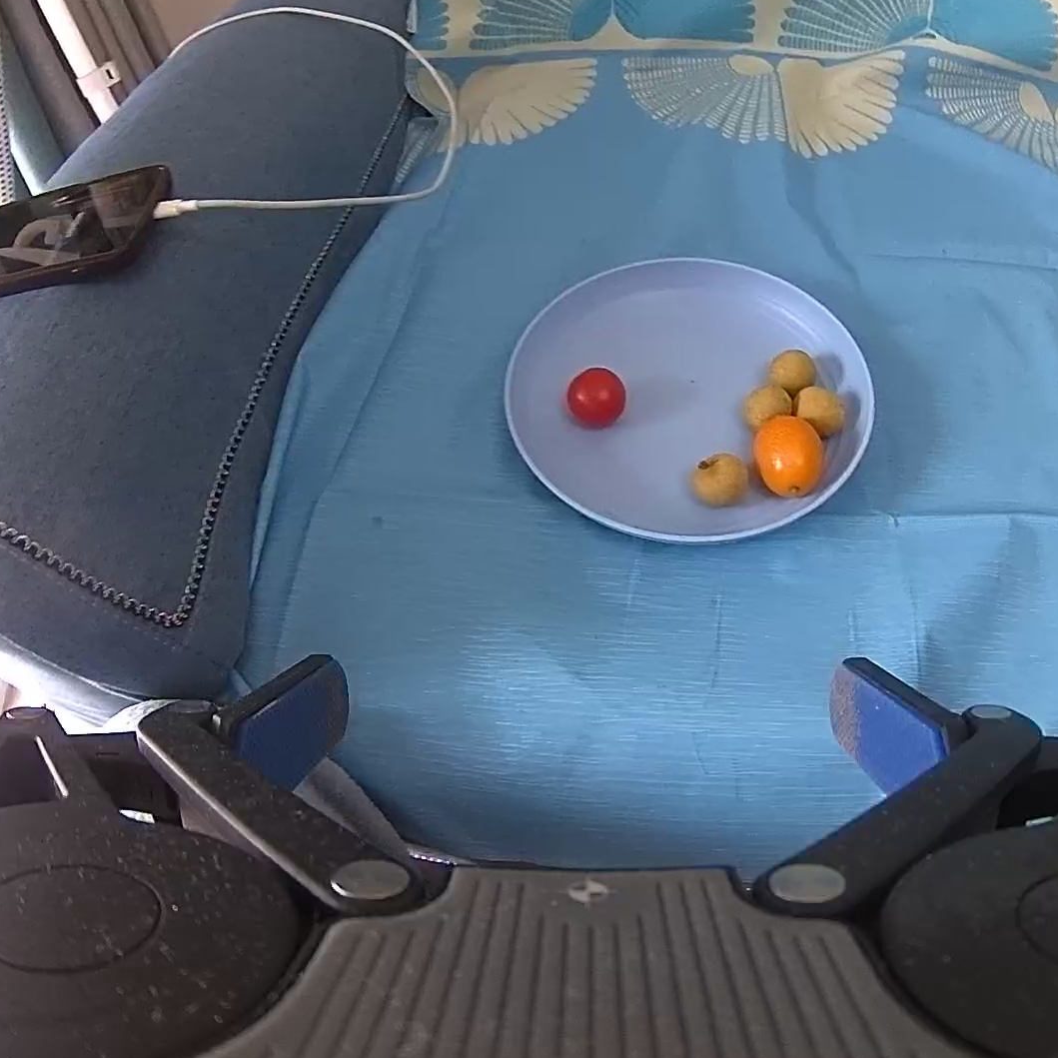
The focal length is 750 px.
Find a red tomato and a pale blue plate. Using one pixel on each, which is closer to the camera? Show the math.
Red tomato: at (595, 397), depth ≈ 37.5 cm
Pale blue plate: at (615, 317), depth ≈ 42.2 cm
Comparison: 37.5 < 42.2
Answer: red tomato
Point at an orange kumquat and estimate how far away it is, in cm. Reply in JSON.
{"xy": [787, 457], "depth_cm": 34.1}
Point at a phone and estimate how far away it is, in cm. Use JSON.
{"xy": [51, 237], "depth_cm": 28.7}
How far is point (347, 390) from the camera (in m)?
0.42
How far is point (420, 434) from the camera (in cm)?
40.0
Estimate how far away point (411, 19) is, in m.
0.55
